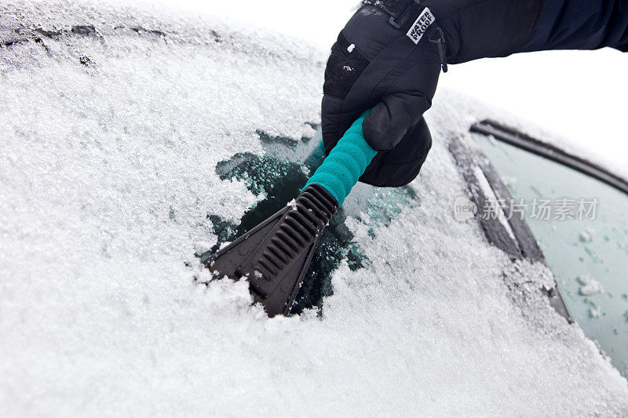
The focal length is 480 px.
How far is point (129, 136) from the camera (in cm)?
47.9
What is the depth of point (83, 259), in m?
0.372
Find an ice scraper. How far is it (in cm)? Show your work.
Pixel: (293, 228)
Endpoints: (250, 289), (367, 112)
Apparent size = sqrt((367 - 250)**2 + (289 - 112)**2) = 212 px
Real size ~ 18.8 cm
Distance from the camera = focal length * real size / apparent size = 480 * 18.8 / 212 = 42.6 cm
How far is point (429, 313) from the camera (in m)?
0.497
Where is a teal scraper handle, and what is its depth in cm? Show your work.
Pixel: (345, 162)
Endpoints: (329, 191), (370, 110)
Apparent size = sqrt((370 - 329)**2 + (191 - 110)**2) = 91 px
Real size ~ 8.7 cm
Distance from the camera = focal length * real size / apparent size = 480 * 8.7 / 91 = 45.9 cm
